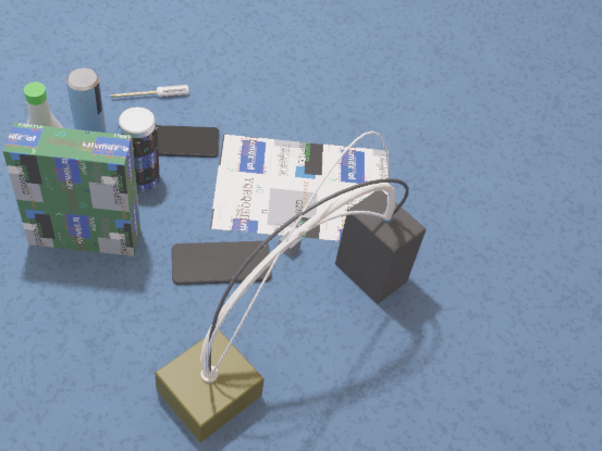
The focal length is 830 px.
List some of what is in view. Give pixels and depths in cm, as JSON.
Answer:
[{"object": "jar", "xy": [143, 145], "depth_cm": 128.7}, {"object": "phone", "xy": [216, 262], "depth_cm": 130.2}, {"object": "can", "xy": [86, 100], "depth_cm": 134.7}]

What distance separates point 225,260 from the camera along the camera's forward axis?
4.287ft

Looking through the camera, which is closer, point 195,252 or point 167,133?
point 195,252

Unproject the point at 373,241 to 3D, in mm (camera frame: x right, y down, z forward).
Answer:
(106, 24, 1207)

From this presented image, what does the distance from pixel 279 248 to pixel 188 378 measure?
0.25 metres

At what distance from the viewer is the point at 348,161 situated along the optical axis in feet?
4.81

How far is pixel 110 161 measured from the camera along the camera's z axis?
3.701ft

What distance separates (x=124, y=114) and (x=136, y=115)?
19 mm

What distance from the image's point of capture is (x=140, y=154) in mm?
1304

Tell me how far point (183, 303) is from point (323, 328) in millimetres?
217

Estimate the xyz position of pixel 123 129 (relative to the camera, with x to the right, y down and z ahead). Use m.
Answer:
(-0.273, -0.147, 1.269)

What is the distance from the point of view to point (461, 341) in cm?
127.0

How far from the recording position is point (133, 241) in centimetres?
127.9

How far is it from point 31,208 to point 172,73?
1.495 feet

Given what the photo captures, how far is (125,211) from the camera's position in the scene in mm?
1211

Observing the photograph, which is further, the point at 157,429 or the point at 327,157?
the point at 327,157

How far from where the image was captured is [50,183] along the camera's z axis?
1.17 meters
